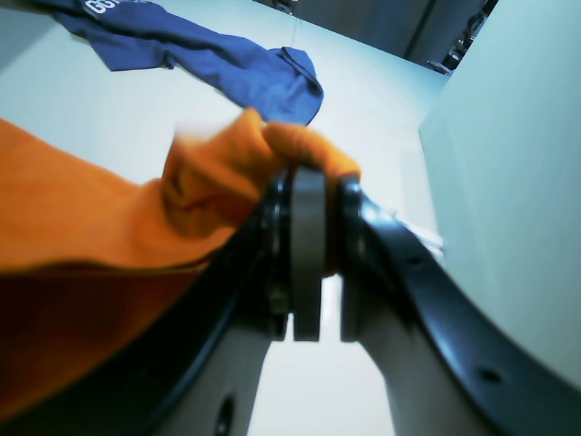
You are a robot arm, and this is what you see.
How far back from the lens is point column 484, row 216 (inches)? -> 18.7
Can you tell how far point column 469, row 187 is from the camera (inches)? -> 20.1
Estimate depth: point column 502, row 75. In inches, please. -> 19.7
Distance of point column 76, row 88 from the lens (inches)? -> 21.1
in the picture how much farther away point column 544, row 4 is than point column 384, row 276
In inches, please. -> 14.9
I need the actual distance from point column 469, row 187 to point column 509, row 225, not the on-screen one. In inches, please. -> 3.6
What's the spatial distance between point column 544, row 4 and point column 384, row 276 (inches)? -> 21.3
